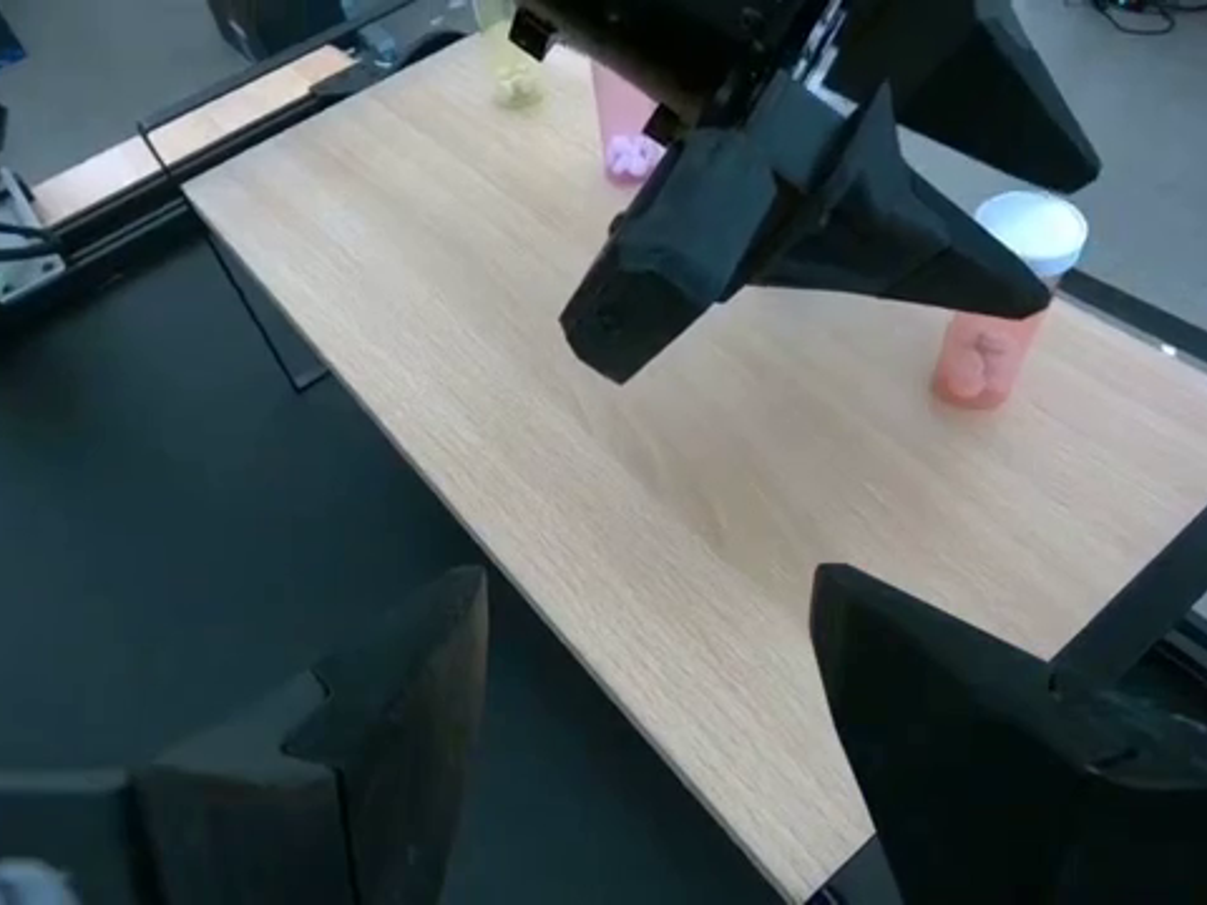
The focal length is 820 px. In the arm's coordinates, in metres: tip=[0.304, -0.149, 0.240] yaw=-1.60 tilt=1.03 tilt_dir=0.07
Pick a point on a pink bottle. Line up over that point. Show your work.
Pink bottle: at (1037, 224)
Spot straight below the gripper: (687, 805)
Gap right in the picture ≈ 0.100 m
Gap up in the picture ≈ 0.118 m
Picture right, in the arm's axes = (cos(yaw), sin(yaw)) = (cos(-1.60), sin(-1.60)) = (-0.029, -1.000)
Picture up, in the arm's axes = (-sin(yaw), cos(yaw)) = (1.000, -0.029)
Move = gap right × picture right + gap up × picture up = 0.100 × (-0.029, -1.000) + 0.118 × (1.000, -0.029) = (0.115, -0.103) m
Goal = tip + move = (0.304, -0.149) + (0.115, -0.103) = (0.419, -0.252) m
Length of the move = √(0.115² + (-0.103)²) = 0.154 m
Lined up before the move (within 0.02 m)? 0.154 ≥ 0.02, so no
